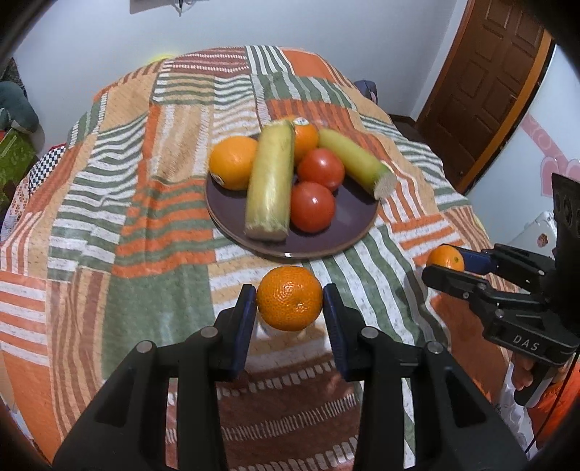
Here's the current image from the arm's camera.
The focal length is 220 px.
Give me the range from the camera to the point at (147, 166). I need it in centimetres.
23.1 centimeters
i need the depth for the point at (219, 124)
I need it in centimetres.
31.2 centimeters
depth of the point at (220, 138)
I need it in centimetres.
29.4 centimeters
Any idea how far the point at (364, 84) is from the point at (219, 124) in centimetres?
126.3 centimeters
How far does the camera sit from the point at (272, 63) in centimetres?
41.6 centimeters
What's the spatial distance between the point at (465, 161) and the point at (190, 256) in centimetres?
205.3 centimeters
